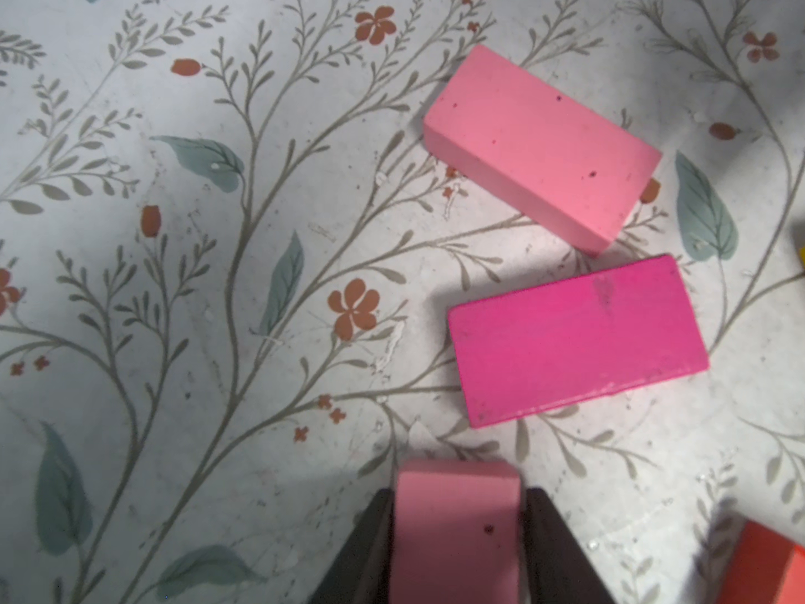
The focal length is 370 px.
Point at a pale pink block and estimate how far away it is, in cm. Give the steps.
Position in the image: (454, 561)
Endpoints: (393, 544), (517, 546)
Size in pixels = √((517 - 393)² + (546 - 544)²) = 124 px
Physical size ≈ 2.8 cm
Distance = focal length × physical size / size in pixels = 370 × 2.8 / 124 = 8.4 cm
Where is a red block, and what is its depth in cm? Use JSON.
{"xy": [784, 589], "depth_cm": 8.2}
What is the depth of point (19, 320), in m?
0.107
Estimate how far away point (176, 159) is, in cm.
11.6
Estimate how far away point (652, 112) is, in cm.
11.7
